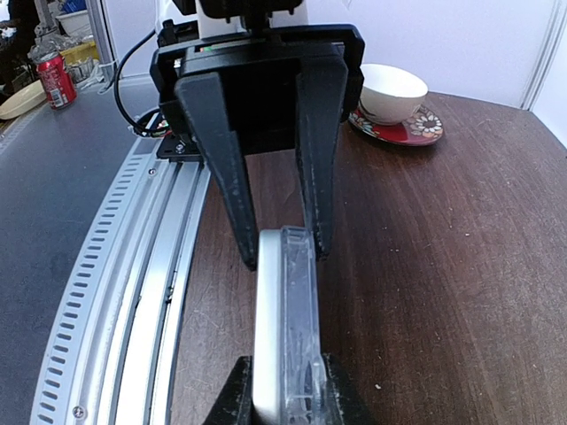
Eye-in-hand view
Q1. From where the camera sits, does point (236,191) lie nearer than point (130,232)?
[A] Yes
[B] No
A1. A

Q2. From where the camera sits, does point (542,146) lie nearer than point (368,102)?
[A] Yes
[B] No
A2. B

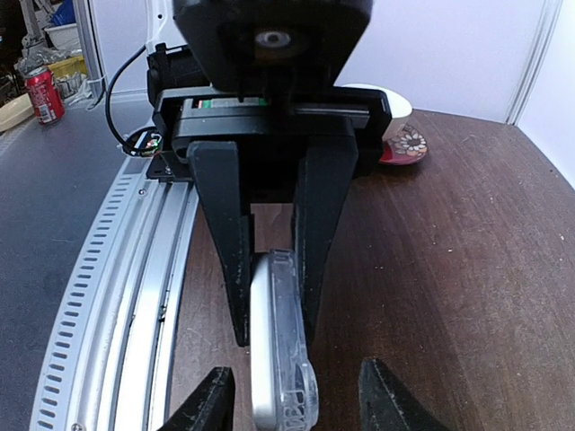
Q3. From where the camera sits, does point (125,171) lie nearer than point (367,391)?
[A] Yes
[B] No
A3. B

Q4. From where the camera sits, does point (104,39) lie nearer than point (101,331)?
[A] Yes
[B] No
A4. B

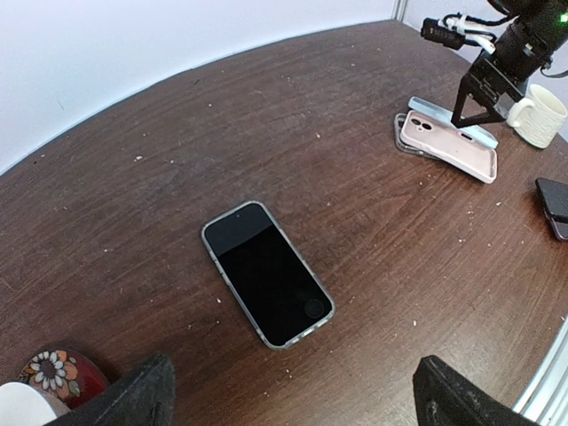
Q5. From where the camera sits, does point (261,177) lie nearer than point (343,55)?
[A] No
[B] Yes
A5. B

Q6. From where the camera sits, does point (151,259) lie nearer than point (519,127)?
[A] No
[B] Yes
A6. B

